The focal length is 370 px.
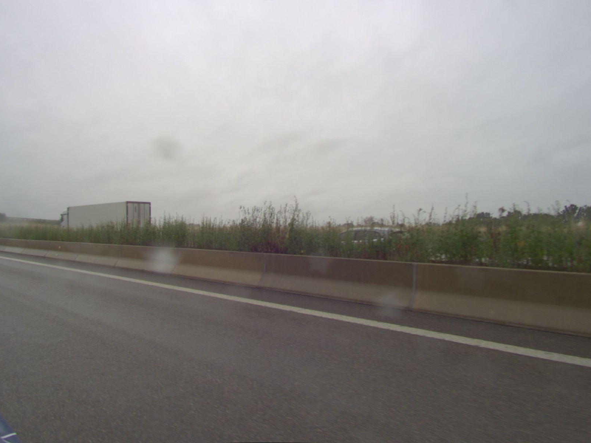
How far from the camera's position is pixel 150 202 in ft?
113

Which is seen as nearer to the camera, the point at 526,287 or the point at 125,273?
the point at 526,287

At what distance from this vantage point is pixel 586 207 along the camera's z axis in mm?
6196

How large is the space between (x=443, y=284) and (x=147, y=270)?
8.74 meters

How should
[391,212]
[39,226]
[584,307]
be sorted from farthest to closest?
1. [39,226]
2. [391,212]
3. [584,307]

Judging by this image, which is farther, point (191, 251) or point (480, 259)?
point (191, 251)

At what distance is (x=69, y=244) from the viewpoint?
51.3ft

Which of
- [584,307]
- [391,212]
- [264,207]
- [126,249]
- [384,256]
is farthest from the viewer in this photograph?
[126,249]

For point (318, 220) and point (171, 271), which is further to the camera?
point (171, 271)

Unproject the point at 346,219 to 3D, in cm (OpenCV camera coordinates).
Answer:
(112, -5, 830)

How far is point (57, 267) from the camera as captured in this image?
13316mm

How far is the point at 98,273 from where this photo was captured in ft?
38.2

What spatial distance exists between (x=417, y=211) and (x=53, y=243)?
16.9 m

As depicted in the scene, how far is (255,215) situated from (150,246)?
5.32 m

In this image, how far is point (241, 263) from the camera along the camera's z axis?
9140 millimetres

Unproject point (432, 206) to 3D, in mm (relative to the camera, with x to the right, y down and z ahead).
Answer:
(2683, -287, 7452)

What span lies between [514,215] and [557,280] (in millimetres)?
1531

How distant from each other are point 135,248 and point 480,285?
1034 cm

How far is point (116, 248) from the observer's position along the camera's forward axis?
42.8 feet

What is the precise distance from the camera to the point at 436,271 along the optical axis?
20.8 feet

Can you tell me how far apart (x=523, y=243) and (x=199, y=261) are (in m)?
7.49

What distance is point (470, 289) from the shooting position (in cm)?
606

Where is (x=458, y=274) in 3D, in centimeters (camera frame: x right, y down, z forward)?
(260, 83, 610)
